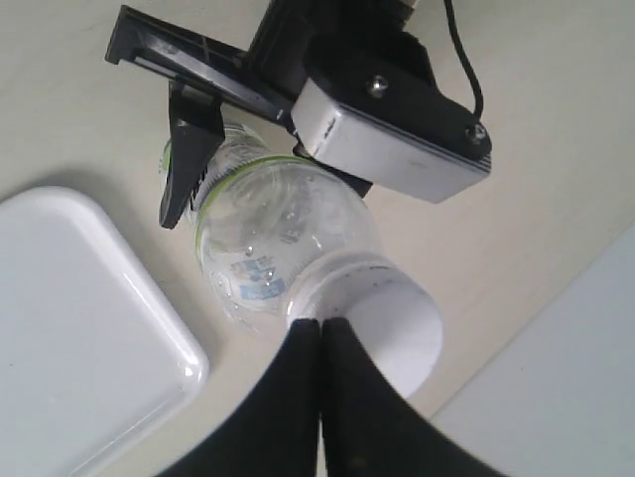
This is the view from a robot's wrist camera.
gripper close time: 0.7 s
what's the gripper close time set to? 0.7 s
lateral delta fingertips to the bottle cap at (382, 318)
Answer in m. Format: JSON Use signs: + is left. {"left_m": -0.014}
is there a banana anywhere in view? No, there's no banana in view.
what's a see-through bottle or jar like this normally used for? storing food or drink
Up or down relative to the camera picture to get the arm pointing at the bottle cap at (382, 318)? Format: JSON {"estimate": "up"}
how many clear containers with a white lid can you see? just one
